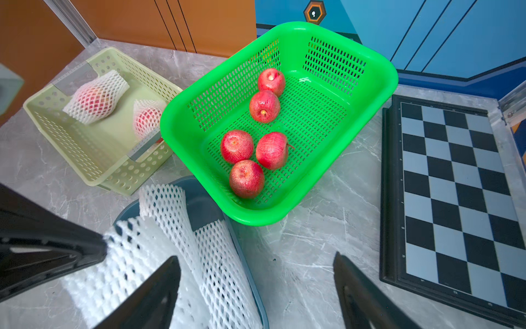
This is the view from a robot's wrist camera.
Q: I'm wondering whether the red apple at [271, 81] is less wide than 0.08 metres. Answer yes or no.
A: yes
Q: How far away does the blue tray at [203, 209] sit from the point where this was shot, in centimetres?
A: approximately 33.2 centimetres
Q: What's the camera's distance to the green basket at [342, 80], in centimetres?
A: approximately 40.0 centimetres
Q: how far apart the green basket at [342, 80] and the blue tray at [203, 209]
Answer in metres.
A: approximately 0.379 metres
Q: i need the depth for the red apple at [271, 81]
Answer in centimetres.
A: approximately 38.6 centimetres
